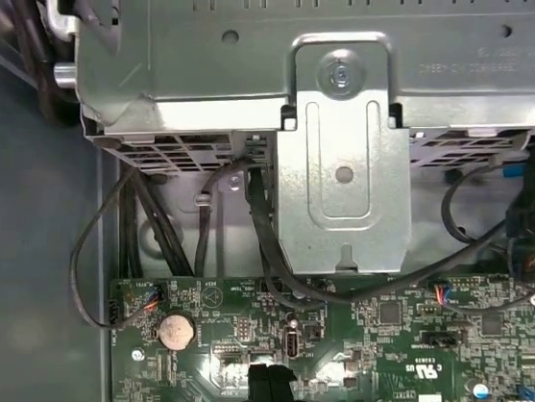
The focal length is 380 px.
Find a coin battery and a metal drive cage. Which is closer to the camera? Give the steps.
Coin battery: at (176, 332), depth: about 21.5 cm
Metal drive cage: at (343, 164), depth: about 13.8 cm
Compare the depths: 13.8 < 21.5
Answer: metal drive cage
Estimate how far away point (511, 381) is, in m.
0.216
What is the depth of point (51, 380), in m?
0.163
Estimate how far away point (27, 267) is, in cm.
14.8
